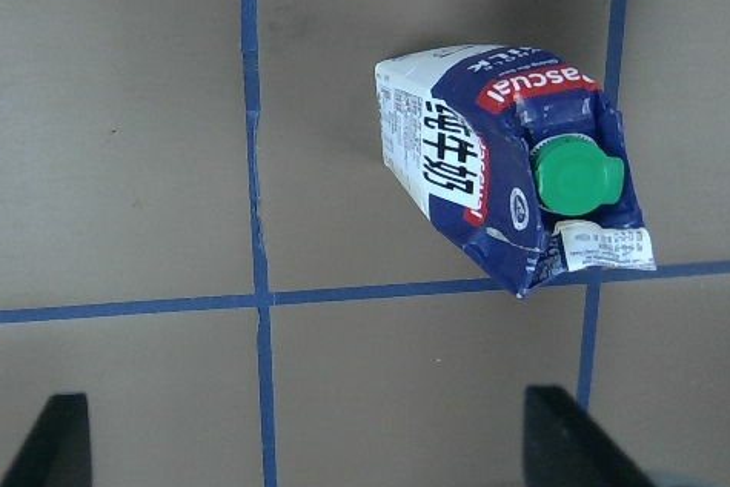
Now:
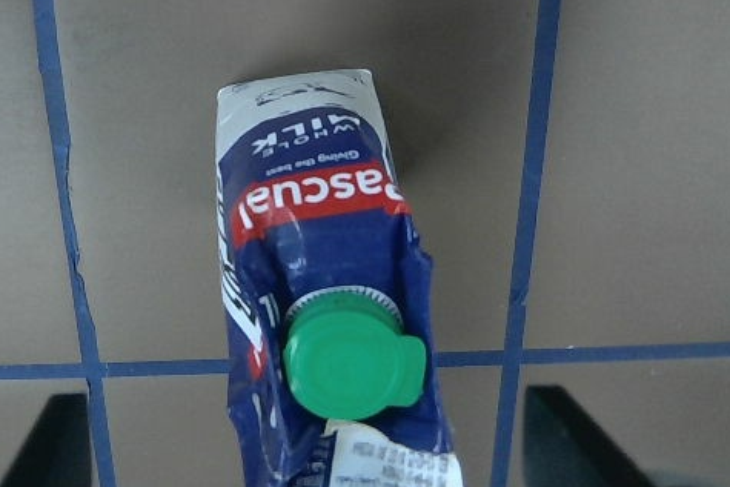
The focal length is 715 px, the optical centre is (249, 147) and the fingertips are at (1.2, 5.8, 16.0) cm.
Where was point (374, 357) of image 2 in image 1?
[592, 171]
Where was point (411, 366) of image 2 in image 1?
[615, 176]
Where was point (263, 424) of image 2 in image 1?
[509, 235]
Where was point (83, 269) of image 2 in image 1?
[262, 213]
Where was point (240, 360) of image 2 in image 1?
[456, 222]
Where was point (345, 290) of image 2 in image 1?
[567, 136]
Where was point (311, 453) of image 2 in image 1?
[548, 244]
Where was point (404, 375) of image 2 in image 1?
[611, 182]
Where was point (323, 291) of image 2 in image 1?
[553, 137]
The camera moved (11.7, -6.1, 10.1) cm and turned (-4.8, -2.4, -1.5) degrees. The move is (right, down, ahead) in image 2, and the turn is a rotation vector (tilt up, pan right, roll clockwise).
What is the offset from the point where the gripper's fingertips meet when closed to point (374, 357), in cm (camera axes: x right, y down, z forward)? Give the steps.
In image 1: (592, 171)
Lens distortion: small
Without the rotation = (592, 171) rotated by (4.8, 2.4, 1.5) degrees = (630, 121)
Disparity in x = 630 - 374 = 256 px
Pixels from centre = 630 - 249 = 381 px
Depth = (focal length × move right - pixels from centre × move ahead) / disparity = (715 × 11.7 - 381 × 10.1) / 256 = (8365.5 - 3848.1) / 256 = 4517.4 / 256 = 17.6 cm
Right of the camera = (x - centre x) × depth / focal length = (374 - 249) × 17.6 / 715 = 3.1 cm
Down from the camera = (y - centre y) × depth / focal length = (357 - 147) × 17.6 / 715 = 5.2 cm
From the fingertips = (right, down, depth) - fingertips = (3.1, 5.2, 17.6) - (1.2, 5.8, 16.0) = (1.9, -0.6, 1.6) cm
Between the fingers? no
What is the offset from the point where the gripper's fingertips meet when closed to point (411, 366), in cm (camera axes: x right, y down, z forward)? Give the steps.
In image 1: (615, 176)
Lens distortion: small
Without the rotation = (615, 176) rotated by (4.8, 2.4, 1.5) degrees = (653, 126)
Disparity in x = 653 - 411 = 242 px
Pixels from centre = 653 - 249 = 404 px
Depth = (focal length × move right - pixels from centre × move ahead) / disparity = (715 × 11.7 - 404 × 10.1) / 242 = (8365.5 - 4080.4) / 242 = 4285.1 / 242 = 17.7 cm
Right of the camera = (x - centre x) × depth / focal length = (411 - 249) × 17.7 / 715 = 4.0 cm
Down from the camera = (y - centre y) × depth / focal length = (366 - 147) × 17.7 / 715 = 5.4 cm
From the fingertips = (right, down, depth) - fingertips = (4.0, 5.4, 17.7) - (1.2, 5.8, 16.0) = (2.8, -0.4, 1.7) cm
Between the fingers? no
